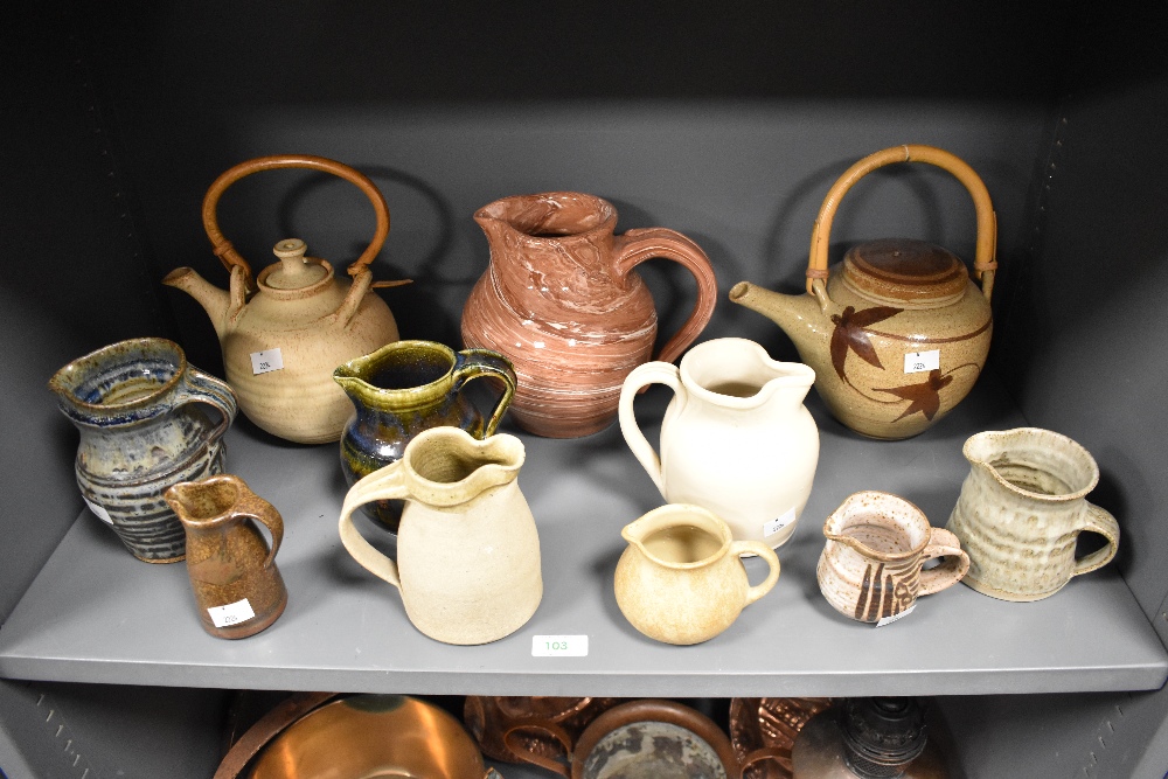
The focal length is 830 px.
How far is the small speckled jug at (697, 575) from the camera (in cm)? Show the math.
Edges: (615, 574), (779, 574)
Real span: about 16.7 cm
Span in pixels = 779 - 615 = 164 px
Distance from the camera = focal length * real span / span in pixels = 830 * 16.7 / 164 = 84.5 cm
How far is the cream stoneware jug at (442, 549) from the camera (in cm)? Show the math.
Edges: (445, 426), (445, 643)
Real span: about 21.6 cm
Span in pixels = 643 - 426 = 217 px
Distance from the camera = focal length * real span / span in pixels = 830 * 21.6 / 217 = 82.6 cm
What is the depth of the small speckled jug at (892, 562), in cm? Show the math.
Edges: (834, 608), (953, 533)
Real span: about 14.7 cm
Span in pixels = sqrt((953 - 834)^2 + (608 - 533)^2) = 141 px
Distance from the camera = focal length * real span / span in pixels = 830 * 14.7 / 141 = 86.5 cm
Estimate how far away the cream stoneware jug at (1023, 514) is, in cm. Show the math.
Edges: (1032, 427), (1032, 601)
Real span: about 18.5 cm
Span in pixels = 601 - 427 = 174 px
Distance from the camera = focal length * real span / span in pixels = 830 * 18.5 / 174 = 88.2 cm
